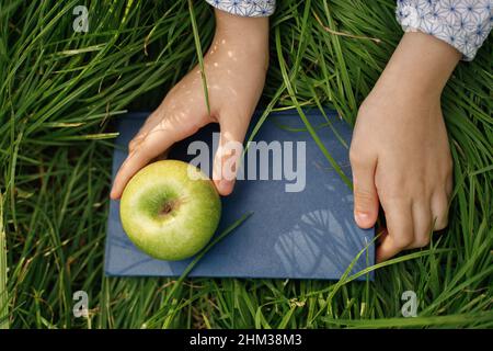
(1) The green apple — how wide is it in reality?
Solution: roughly 2.9 inches
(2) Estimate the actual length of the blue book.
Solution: 7.6 inches or so.
